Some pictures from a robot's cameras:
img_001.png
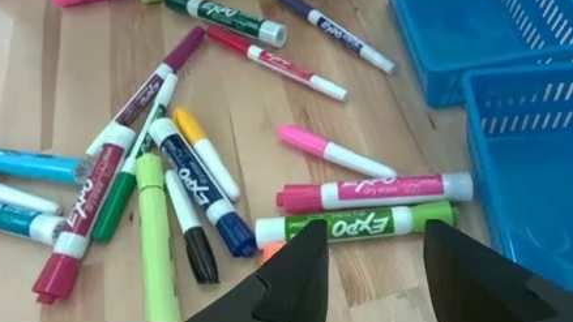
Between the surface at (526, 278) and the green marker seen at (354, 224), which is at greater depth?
The green marker seen at (354, 224)
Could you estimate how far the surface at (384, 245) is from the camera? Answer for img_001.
Approximately 0.252 m
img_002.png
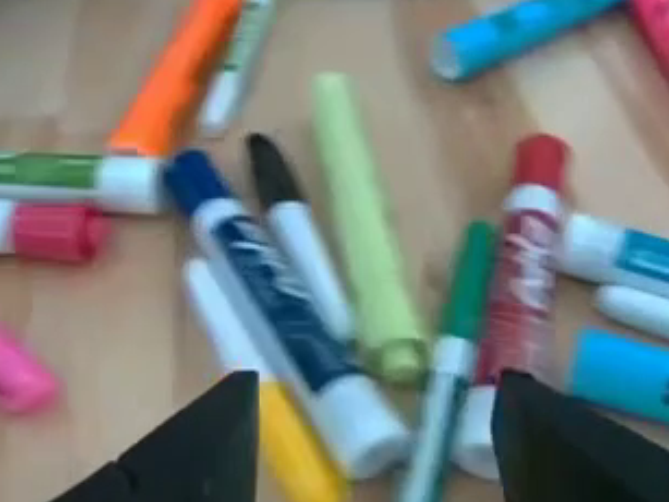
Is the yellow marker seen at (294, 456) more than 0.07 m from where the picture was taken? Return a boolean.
True
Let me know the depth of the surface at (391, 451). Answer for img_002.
Approximately 0.167 m
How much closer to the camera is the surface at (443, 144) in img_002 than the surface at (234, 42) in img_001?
0.094 m
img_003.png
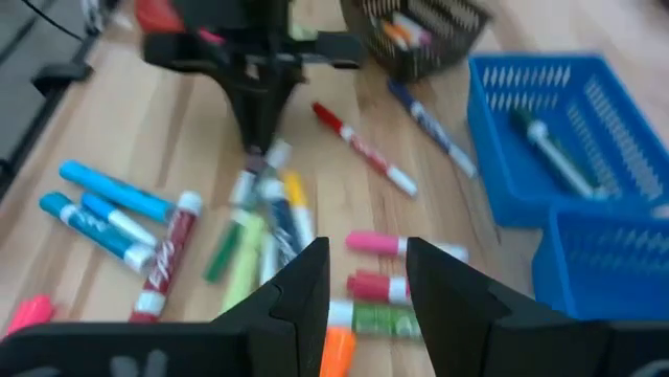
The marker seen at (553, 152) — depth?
Approximately 0.284 m
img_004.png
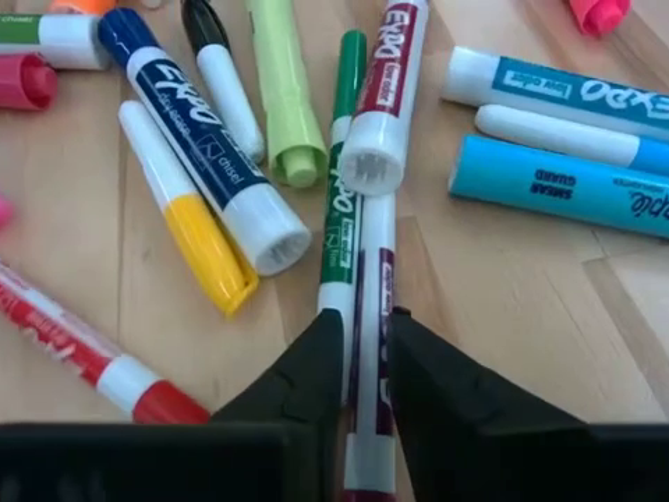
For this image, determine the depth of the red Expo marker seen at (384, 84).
Approximately 0.111 m
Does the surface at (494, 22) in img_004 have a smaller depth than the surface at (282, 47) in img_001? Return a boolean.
True
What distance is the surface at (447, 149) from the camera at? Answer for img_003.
Approximately 0.305 m
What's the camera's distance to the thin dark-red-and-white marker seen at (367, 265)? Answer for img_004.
Approximately 0.101 m
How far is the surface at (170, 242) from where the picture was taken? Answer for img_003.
Approximately 0.246 m
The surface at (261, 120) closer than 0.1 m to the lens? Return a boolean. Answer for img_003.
False
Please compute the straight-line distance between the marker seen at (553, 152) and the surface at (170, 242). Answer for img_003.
Approximately 0.314 m
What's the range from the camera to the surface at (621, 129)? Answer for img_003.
Approximately 0.264 m
